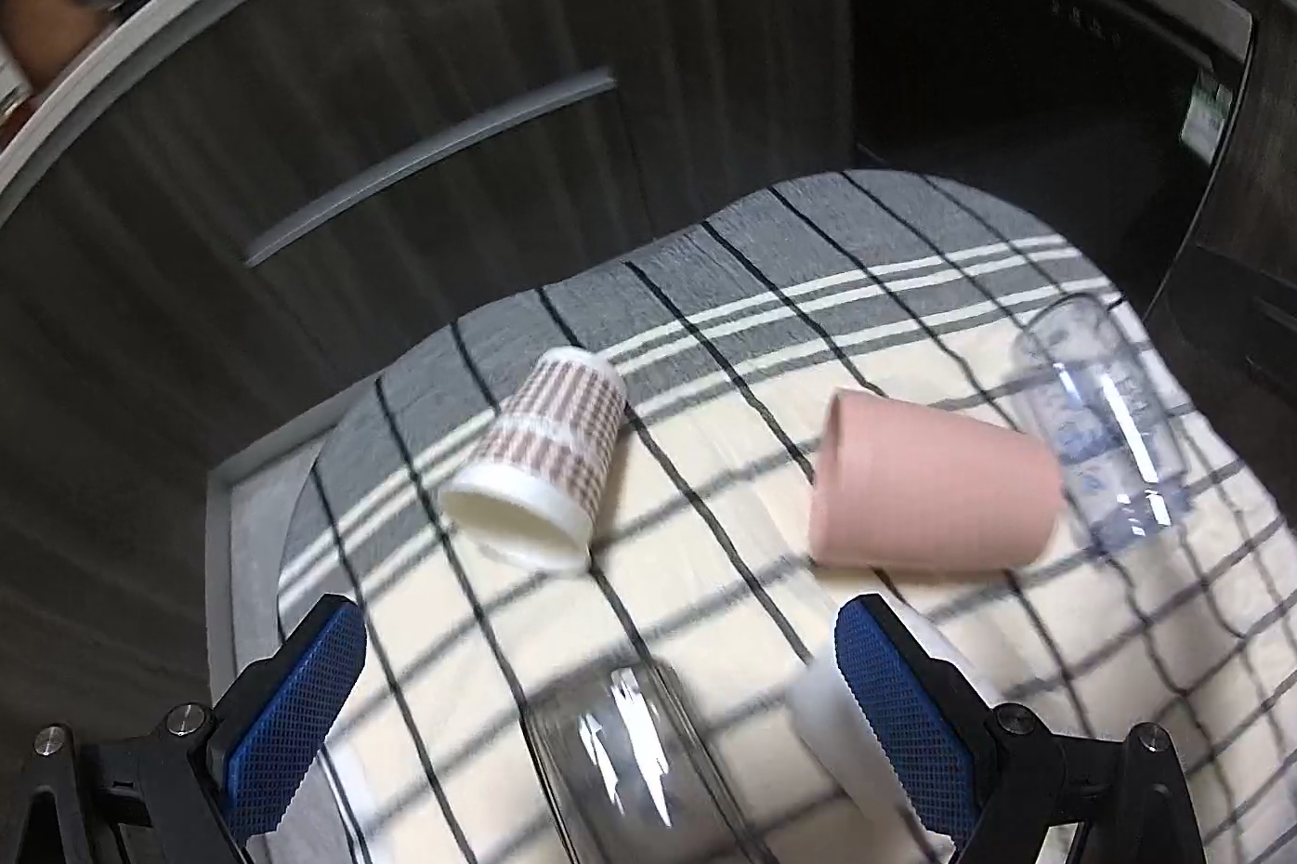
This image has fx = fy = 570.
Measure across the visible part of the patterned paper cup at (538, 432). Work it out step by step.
Actual span ≈ 11.3 cm
Endpoints: (505, 561), (560, 347)
Span in pixels = √((560 - 505)² + (561 - 347)²) = 221 px
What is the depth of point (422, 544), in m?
0.30
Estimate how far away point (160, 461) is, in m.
0.83
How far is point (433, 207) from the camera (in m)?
0.76
